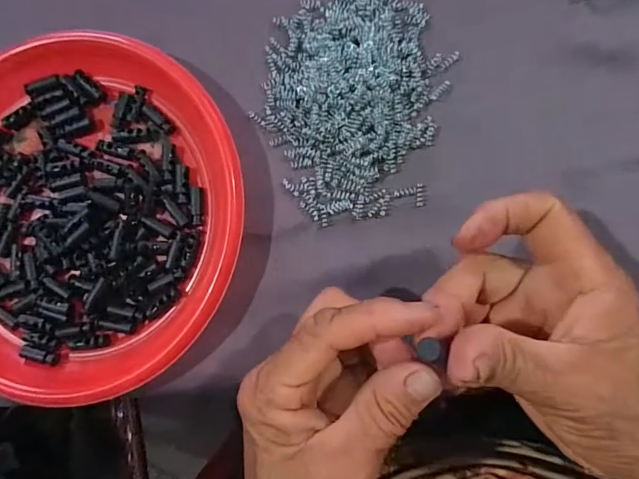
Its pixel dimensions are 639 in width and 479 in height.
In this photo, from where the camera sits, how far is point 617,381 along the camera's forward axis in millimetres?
163

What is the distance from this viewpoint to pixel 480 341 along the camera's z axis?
0.164 metres

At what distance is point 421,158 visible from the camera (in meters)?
0.264

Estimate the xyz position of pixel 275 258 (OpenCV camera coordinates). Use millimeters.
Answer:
(-28, 12, 267)

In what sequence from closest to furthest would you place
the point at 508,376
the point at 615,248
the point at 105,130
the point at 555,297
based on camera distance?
the point at 508,376 → the point at 555,297 → the point at 615,248 → the point at 105,130

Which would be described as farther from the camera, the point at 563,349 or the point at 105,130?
the point at 105,130

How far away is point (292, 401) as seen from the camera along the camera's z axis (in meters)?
0.173

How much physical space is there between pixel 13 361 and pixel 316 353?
220 mm

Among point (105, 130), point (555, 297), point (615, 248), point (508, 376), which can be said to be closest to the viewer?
point (508, 376)

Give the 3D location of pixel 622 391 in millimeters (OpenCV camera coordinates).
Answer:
(111, 55, 163)

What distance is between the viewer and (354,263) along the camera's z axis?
0.262 meters

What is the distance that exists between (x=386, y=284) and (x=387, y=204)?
0.049 m

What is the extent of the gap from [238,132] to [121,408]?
0.343m

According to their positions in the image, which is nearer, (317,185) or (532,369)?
(532,369)

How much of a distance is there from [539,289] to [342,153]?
13.2 centimetres

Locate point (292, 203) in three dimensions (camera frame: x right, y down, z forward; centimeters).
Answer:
(-1.8, -2.3, 26.8)

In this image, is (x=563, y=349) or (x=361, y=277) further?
(x=361, y=277)

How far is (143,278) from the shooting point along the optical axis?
265 mm

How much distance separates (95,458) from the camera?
454 mm

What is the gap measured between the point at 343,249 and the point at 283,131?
0.084 meters

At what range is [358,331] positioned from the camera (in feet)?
0.555

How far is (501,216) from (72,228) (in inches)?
9.68

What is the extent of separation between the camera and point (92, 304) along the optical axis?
10.34 inches
